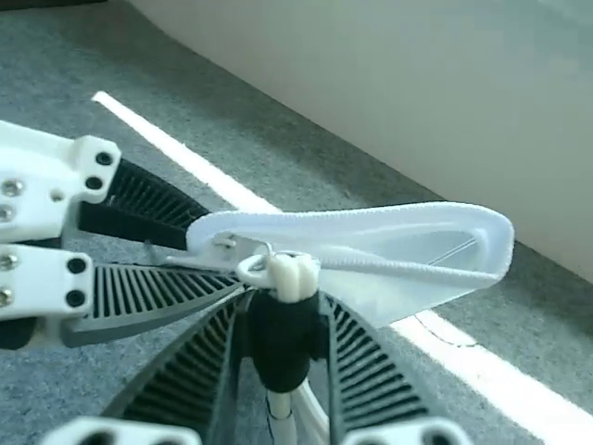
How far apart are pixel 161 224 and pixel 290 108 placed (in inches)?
19.39

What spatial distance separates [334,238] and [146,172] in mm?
75

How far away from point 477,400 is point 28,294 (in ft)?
1.08

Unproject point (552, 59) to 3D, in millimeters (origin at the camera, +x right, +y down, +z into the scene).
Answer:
(247, -165, 422)

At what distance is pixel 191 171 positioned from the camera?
1.468 feet

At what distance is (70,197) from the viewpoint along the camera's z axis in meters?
0.13

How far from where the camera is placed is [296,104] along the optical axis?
60.9 centimetres

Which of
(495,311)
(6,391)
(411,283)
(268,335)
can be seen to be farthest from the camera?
(495,311)

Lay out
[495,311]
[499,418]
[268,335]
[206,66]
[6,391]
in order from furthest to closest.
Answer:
1. [206,66]
2. [495,311]
3. [499,418]
4. [6,391]
5. [268,335]

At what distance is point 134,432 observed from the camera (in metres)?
0.07

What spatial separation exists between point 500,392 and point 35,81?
1.938 ft

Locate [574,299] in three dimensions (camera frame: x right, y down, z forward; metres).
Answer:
(0.297, 0.085, 0.466)

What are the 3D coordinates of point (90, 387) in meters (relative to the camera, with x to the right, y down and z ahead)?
(-0.137, 0.104, 0.263)

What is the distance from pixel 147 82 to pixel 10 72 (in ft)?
0.51

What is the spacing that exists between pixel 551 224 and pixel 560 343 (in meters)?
0.15

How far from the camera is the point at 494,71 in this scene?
1.493ft

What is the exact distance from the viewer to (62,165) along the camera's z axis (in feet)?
0.44

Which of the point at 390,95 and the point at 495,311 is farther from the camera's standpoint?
the point at 390,95

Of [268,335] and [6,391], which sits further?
[6,391]

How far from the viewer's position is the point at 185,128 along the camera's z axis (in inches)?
19.90

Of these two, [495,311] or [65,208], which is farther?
[495,311]

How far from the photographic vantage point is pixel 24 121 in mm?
435

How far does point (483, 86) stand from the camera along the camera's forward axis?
0.47 metres
